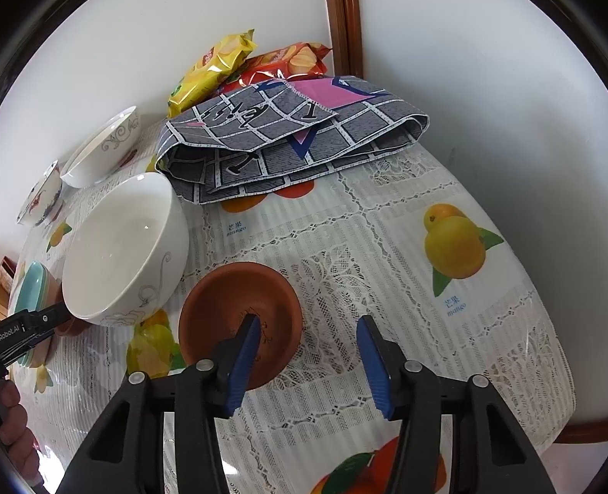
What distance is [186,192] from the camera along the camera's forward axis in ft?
0.590

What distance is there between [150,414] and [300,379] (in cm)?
8.8

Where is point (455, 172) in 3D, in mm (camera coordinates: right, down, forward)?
(248, -126, 320)

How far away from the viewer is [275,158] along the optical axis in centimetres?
19.9

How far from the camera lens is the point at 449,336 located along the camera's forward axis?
0.394ft

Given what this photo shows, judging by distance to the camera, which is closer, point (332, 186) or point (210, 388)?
point (210, 388)

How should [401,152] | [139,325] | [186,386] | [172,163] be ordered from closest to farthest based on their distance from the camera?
[186,386]
[139,325]
[172,163]
[401,152]

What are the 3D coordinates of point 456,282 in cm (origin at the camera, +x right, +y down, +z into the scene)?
(10.5, 2.3, 13.8)

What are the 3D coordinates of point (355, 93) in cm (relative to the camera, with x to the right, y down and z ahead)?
(5.7, -17.6, 22.5)

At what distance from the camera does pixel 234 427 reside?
0.350ft

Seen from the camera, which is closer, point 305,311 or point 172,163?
point 305,311

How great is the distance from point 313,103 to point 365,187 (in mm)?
116

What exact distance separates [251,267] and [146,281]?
62 mm

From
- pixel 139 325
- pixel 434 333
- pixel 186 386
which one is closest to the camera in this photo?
pixel 186 386

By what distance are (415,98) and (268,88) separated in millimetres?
263

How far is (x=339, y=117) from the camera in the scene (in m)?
0.209

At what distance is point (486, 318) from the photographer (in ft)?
0.393

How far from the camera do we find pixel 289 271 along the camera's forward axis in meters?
0.159

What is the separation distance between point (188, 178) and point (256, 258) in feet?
0.326

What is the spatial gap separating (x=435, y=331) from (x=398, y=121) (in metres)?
0.165

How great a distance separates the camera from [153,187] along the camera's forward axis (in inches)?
6.01

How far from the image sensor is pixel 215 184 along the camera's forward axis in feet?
0.599

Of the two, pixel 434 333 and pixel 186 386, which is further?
pixel 434 333
